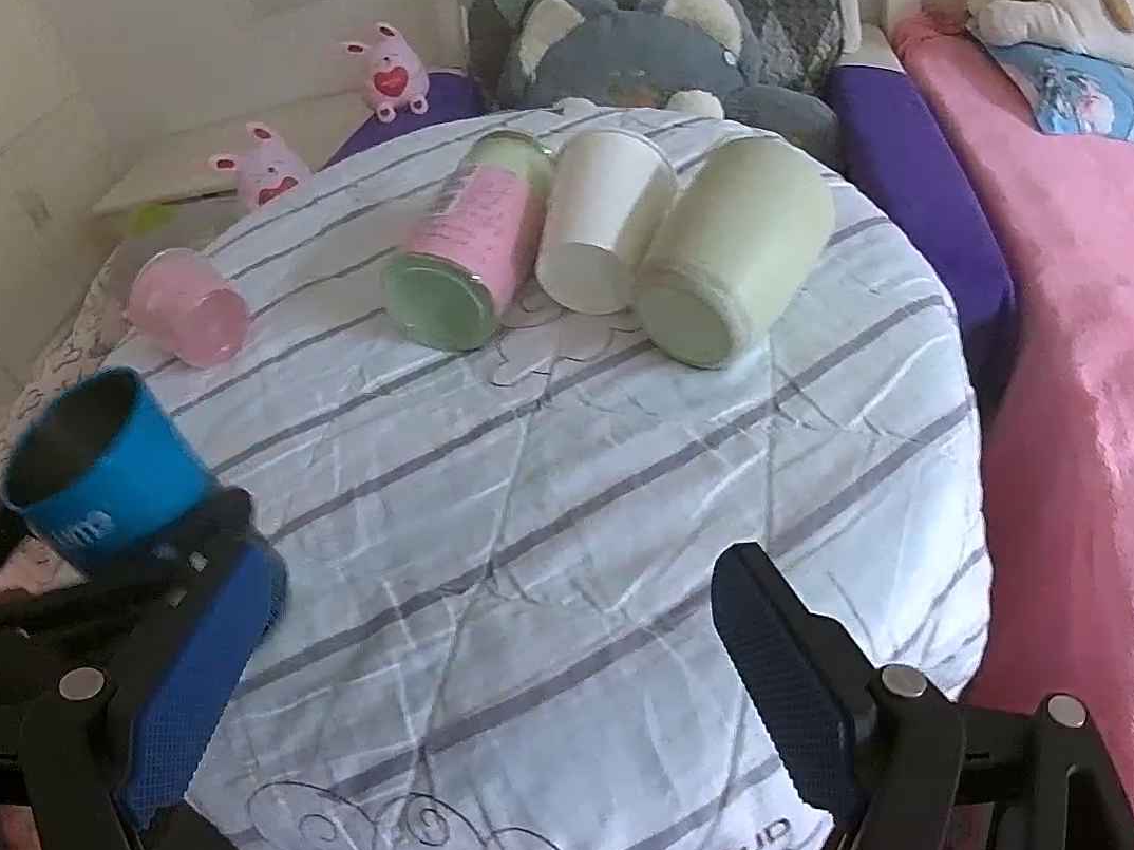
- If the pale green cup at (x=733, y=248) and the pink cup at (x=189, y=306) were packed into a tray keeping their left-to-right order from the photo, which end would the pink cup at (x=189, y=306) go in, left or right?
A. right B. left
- B
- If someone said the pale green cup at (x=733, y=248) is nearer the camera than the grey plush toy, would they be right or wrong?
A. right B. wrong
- A
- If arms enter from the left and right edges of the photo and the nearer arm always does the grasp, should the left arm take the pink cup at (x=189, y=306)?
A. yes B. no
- A
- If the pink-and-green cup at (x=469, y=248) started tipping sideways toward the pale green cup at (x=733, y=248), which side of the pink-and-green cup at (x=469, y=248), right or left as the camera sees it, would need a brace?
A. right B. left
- A
